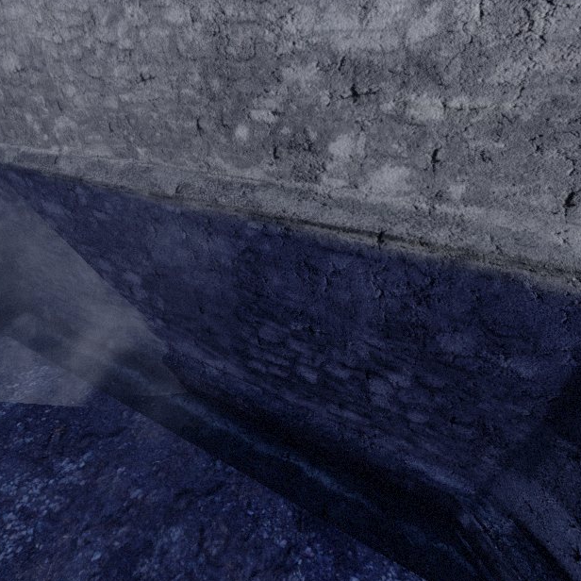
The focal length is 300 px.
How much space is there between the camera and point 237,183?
2224 millimetres

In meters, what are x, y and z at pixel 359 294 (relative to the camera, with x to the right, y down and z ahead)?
(0.46, 0.03, 2.00)

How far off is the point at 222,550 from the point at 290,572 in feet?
1.82

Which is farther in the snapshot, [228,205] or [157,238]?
[157,238]

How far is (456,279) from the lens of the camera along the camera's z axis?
66.3 inches

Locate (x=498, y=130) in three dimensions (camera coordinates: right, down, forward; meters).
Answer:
(1.00, -0.77, 1.46)

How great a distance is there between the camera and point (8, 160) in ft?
10.7

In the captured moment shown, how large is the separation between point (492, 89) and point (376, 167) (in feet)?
1.99

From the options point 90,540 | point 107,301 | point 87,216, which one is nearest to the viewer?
point 90,540

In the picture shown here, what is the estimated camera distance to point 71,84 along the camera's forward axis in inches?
101

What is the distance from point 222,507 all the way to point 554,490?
2458 millimetres

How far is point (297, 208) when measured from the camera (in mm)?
2013

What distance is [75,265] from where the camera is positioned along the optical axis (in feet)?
11.7

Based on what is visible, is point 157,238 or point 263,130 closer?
point 263,130

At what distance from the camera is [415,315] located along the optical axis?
189 cm

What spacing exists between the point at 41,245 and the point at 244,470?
3587 mm

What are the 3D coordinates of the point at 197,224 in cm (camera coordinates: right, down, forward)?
(-73, -52, 238)

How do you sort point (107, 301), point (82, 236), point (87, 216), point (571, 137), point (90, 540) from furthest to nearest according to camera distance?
point (107, 301)
point (82, 236)
point (87, 216)
point (90, 540)
point (571, 137)

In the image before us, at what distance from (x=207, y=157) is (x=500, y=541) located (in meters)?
3.50

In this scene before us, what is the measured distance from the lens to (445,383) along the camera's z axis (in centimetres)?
205

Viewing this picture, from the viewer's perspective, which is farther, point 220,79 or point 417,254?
point 220,79

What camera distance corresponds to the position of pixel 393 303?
1.92 metres

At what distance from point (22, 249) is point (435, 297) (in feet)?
16.5
